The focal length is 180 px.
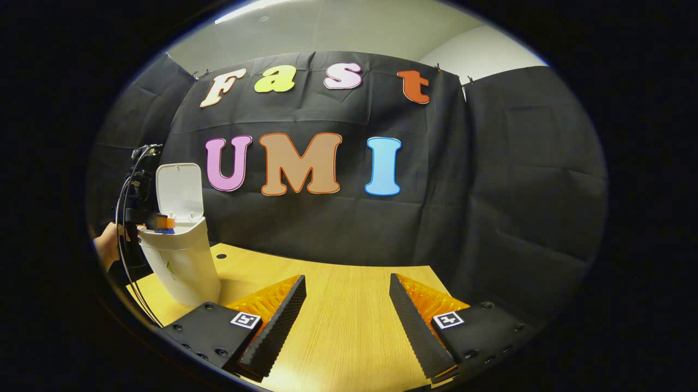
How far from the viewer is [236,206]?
0.79 m

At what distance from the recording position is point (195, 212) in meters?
0.45

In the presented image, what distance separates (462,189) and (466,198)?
0.07 metres

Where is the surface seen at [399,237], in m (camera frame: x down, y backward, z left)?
(0.135, -0.859, -0.282)

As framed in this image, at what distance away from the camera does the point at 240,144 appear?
2.292 ft

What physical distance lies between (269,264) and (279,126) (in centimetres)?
73.6

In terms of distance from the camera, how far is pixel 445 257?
0.90 metres

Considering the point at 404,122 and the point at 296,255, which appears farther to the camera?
the point at 296,255

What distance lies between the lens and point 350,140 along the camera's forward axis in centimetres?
74.0

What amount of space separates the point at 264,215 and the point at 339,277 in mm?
483

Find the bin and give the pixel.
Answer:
[183,267]

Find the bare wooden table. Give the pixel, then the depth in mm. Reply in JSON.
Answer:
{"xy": [349, 326], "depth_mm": 405}

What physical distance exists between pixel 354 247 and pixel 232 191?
0.69m

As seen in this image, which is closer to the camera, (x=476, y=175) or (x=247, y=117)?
(x=247, y=117)

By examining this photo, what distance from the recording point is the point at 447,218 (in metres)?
0.85

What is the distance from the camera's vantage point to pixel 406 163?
778 millimetres

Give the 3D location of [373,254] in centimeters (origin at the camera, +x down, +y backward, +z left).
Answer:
(23.7, -88.0, -15.1)

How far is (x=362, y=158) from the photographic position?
0.77 meters
